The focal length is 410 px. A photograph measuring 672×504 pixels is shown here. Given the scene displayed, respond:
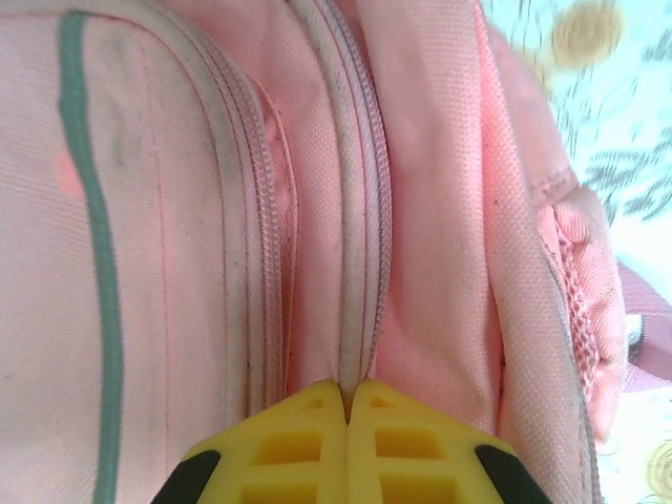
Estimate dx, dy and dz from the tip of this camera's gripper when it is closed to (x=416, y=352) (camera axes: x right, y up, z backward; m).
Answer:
(0.016, 0.011, -0.003)

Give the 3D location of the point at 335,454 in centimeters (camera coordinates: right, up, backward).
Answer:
(-0.1, -3.1, -6.3)

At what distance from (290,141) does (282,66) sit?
0.062 feet

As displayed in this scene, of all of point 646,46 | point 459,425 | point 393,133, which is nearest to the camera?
point 459,425

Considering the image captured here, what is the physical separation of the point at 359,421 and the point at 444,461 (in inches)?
0.65

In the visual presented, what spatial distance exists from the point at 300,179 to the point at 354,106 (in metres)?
0.02

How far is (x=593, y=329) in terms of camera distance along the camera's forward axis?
0.12 m

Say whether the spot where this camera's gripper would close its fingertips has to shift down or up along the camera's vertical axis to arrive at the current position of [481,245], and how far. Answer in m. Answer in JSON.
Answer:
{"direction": "up", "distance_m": 0.036}

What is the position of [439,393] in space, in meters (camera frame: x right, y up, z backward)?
(0.023, -0.032, -0.092)

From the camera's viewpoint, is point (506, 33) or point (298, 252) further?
point (506, 33)

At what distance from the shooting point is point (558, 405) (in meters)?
0.08

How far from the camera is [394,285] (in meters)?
0.10

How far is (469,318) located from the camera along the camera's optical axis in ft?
0.28

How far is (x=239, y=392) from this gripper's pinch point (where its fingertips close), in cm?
3.2

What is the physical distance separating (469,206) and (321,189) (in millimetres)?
32

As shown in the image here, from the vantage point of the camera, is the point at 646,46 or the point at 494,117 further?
the point at 646,46

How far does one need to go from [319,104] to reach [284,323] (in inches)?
2.16

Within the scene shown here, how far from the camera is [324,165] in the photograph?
9.2cm

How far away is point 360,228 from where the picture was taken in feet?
0.30

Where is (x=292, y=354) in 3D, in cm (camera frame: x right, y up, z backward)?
(-1.2, -2.7, -10.7)

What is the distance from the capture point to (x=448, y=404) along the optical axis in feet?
0.30

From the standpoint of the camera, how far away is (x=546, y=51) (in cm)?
18.3

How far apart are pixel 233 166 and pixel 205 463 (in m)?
0.07

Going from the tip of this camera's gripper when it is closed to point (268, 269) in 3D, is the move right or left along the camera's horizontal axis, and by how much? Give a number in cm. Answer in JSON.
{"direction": "left", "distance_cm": 1.9}

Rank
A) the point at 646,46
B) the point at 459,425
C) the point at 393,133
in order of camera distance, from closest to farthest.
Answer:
the point at 459,425
the point at 393,133
the point at 646,46

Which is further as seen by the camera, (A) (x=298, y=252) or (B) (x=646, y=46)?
(B) (x=646, y=46)

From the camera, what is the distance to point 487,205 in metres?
0.09
